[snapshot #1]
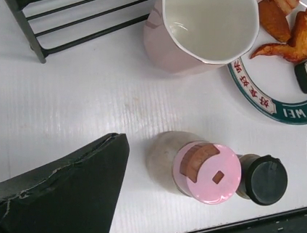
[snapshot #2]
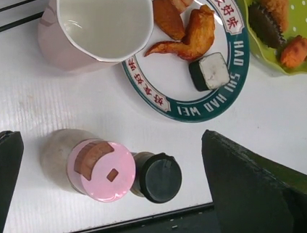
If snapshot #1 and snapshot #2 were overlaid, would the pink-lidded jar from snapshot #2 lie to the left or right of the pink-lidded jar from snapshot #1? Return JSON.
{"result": "left"}

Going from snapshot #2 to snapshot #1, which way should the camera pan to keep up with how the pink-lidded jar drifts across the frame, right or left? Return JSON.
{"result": "right"}

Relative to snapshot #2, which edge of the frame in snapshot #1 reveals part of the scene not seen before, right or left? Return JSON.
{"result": "left"}

